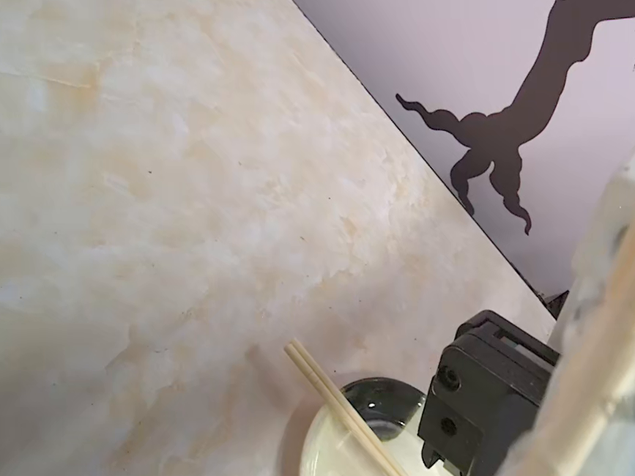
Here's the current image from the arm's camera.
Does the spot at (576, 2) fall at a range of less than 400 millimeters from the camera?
nope
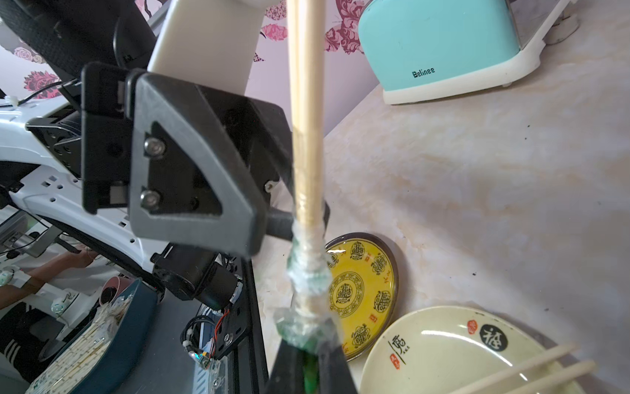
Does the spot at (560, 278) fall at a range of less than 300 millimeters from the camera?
yep
